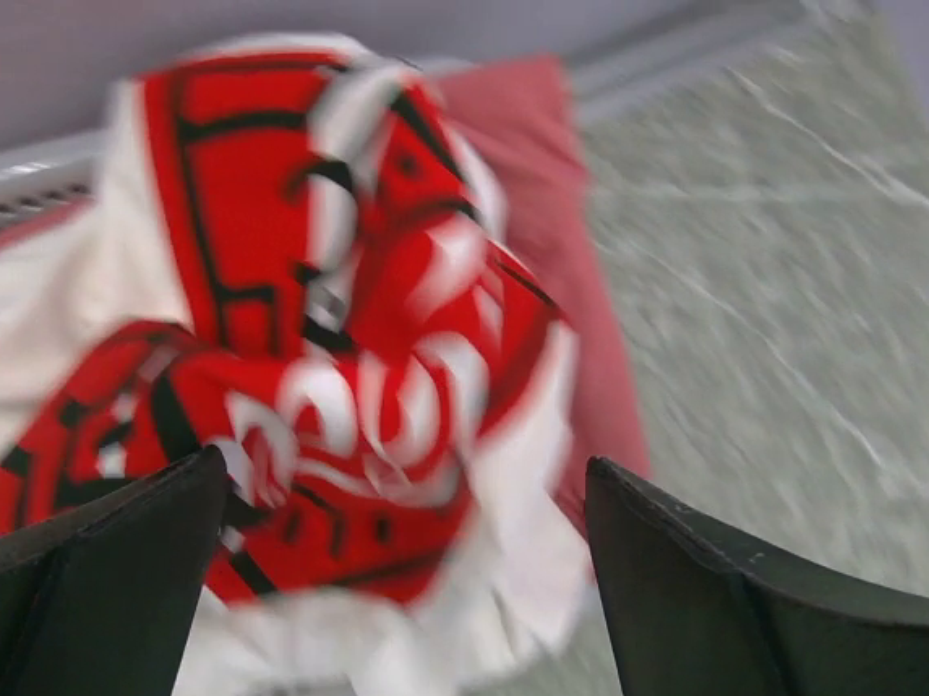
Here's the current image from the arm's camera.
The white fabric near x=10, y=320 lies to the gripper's left.
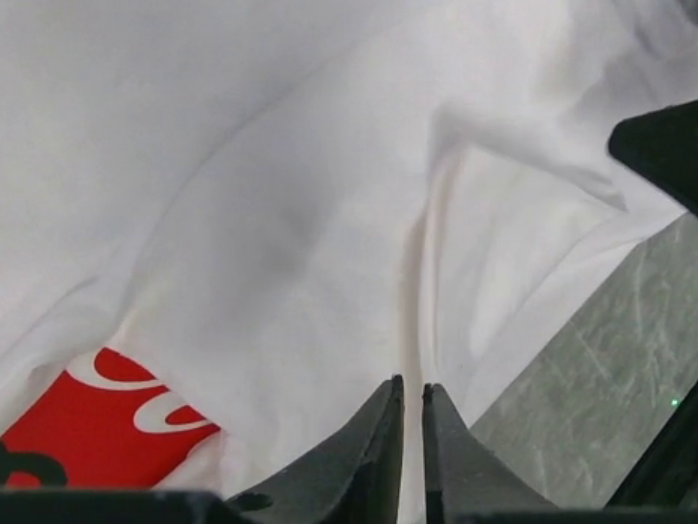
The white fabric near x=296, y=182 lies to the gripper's left.
